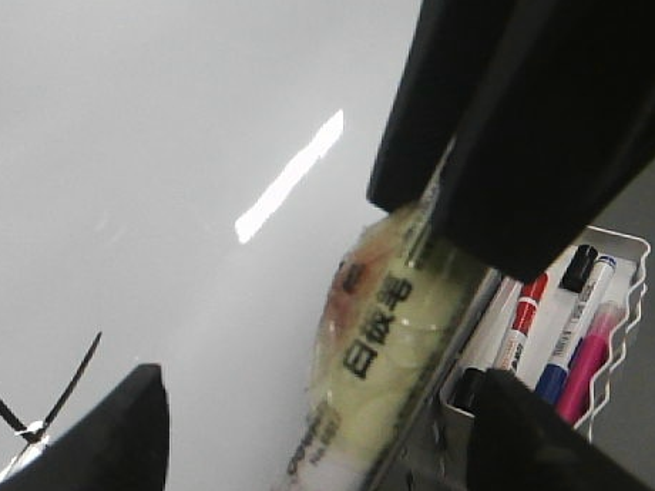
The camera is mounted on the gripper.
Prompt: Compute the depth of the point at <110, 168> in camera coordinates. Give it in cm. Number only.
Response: 27.3

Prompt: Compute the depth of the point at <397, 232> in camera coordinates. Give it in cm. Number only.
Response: 11.9

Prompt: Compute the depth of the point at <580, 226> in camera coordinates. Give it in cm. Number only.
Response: 10.8

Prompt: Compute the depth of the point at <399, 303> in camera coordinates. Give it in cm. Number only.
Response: 10.9

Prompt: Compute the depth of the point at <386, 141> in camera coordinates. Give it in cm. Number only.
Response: 12.2

